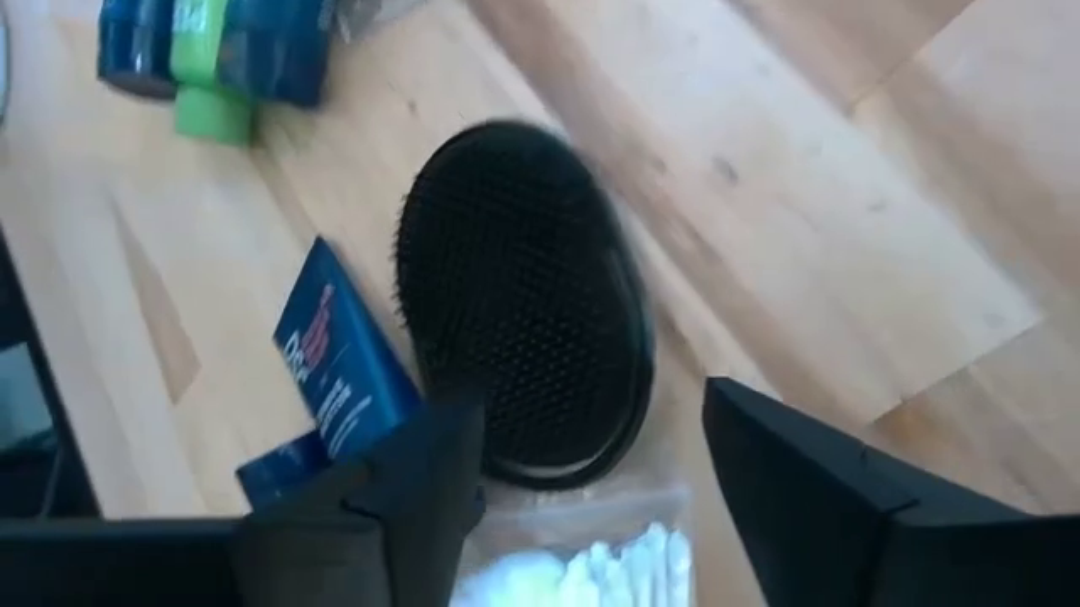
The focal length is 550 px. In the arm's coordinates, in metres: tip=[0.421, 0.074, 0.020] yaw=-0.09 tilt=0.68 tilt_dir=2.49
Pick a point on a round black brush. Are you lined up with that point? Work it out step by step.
Round black brush: pixel (518, 284)
Spot straight below the gripper: (641, 384)
Offset right in the image: about -0.033 m
Offset up in the image: about 0.023 m
Image right, in the arm's axes = (cos(yaw), sin(yaw)) = (cos(-0.09), sin(-0.09)) = (0.996, -0.090)
Image up, in the arm's axes = (-sin(yaw), cos(yaw)) = (0.090, 0.996)
Move = offset right * image right + offset up * image up = -0.033 * (0.996, -0.090) + 0.023 * (0.090, 0.996) = (-0.031, 0.026) m
New position = tip + move = (0.421, 0.074) + (-0.031, 0.026) = (0.390, 0.100) m
Length of the move = sqrt((-0.031)^2 + 0.026^2) = 0.040 m
Lined up (within 0.02 m)? 0.040 >= 0.02, so no
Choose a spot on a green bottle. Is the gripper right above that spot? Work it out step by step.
Green bottle: pixel (215, 110)
Spot straight below the gripper: (641, 384)
Offset right in the image: about -0.146 m
Offset up in the image: about 0.082 m
Image right, in the arm's axes = (cos(yaw), sin(yaw)) = (cos(-0.09), sin(-0.09)) = (0.996, -0.090)
Image up, in the arm's axes = (-sin(yaw), cos(yaw)) = (0.090, 0.996)
Move = offset right * image right + offset up * image up = -0.146 * (0.996, -0.090) + 0.082 * (0.090, 0.996) = (-0.138, 0.095) m
New position = tip + move = (0.421, 0.074) + (-0.138, 0.095) = (0.283, 0.169) m
Length of the move = sqrt((-0.138)^2 + 0.095^2) = 0.168 m
Lined up (within 0.02 m)? 0.168 >= 0.02, so no
